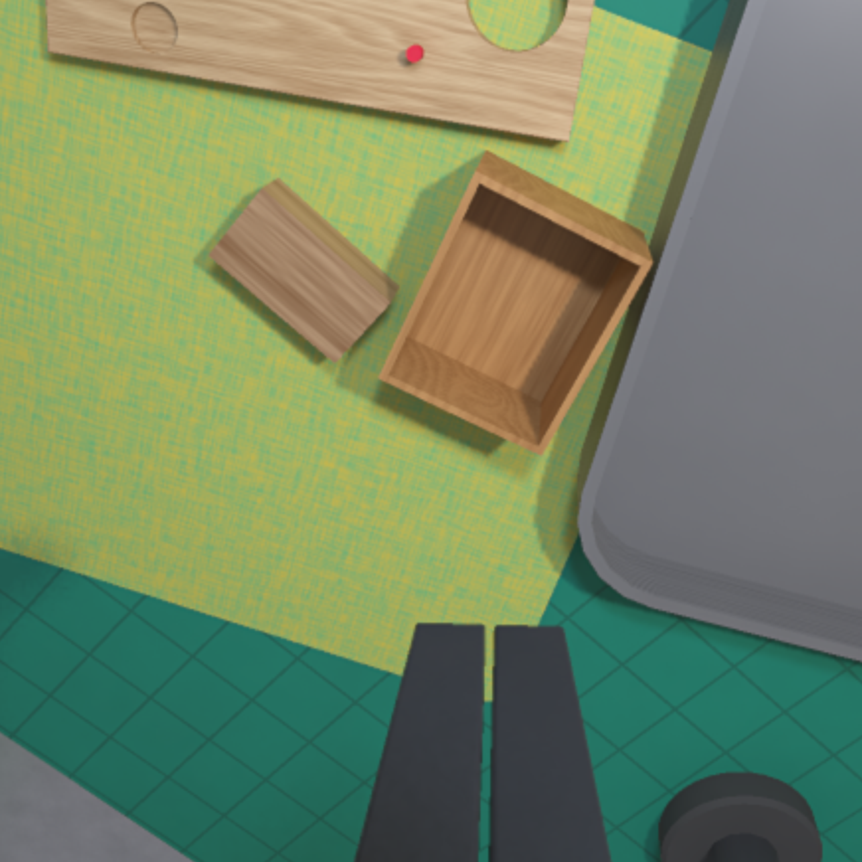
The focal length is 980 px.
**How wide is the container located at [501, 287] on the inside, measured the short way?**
69 mm

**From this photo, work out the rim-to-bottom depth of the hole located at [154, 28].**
4 mm

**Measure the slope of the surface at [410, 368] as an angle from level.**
90 deg

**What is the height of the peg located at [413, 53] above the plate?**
9 mm

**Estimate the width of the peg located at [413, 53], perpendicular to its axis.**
6 mm

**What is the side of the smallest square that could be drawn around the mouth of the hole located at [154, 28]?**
19 mm

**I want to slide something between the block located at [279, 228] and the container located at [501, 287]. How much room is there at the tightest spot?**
9 mm

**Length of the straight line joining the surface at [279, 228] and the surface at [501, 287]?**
98 mm

